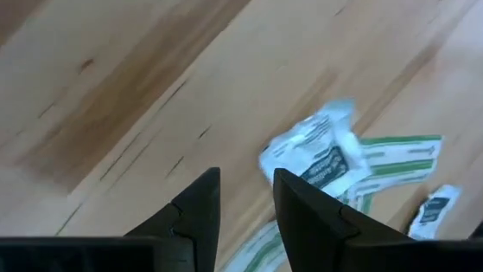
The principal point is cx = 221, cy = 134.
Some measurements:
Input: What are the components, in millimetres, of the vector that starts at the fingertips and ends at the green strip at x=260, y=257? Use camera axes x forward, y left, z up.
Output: (46, -12, -50)
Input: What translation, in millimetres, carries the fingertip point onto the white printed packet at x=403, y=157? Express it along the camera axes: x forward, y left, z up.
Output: (68, -106, 4)
